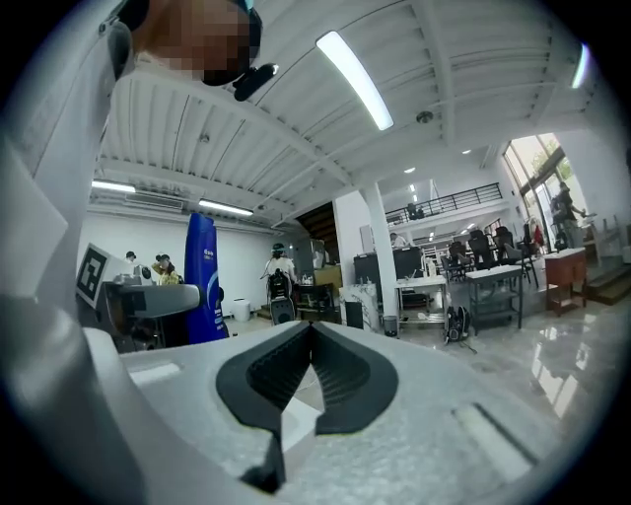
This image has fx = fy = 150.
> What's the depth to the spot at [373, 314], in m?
The camera is 2.006 meters from the spot at [373, 314].
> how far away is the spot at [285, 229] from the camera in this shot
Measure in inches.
Roughly 181.1 inches.
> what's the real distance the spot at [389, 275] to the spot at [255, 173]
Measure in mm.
approx 2805 millimeters
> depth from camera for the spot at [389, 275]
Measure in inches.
Its depth is about 84.4 inches.
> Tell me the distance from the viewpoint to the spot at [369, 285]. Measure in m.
Somewhere near 2.082 meters.
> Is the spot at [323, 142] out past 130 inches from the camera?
No
